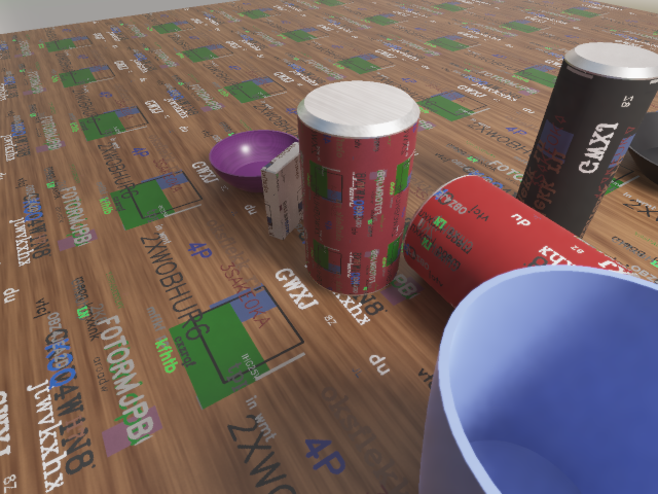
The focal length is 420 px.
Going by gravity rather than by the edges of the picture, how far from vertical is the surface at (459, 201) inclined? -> About 68°
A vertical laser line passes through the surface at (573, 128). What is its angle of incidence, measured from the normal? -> About 90°
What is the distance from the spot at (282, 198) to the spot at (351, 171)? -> About 10.0 centimetres
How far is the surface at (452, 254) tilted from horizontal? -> About 63°
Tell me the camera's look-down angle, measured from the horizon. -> About 42°
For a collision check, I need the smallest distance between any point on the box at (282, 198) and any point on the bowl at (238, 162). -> About 1.7 centimetres
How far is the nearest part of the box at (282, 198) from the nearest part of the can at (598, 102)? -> About 15.7 centimetres
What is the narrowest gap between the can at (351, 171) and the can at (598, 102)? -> About 9.4 centimetres
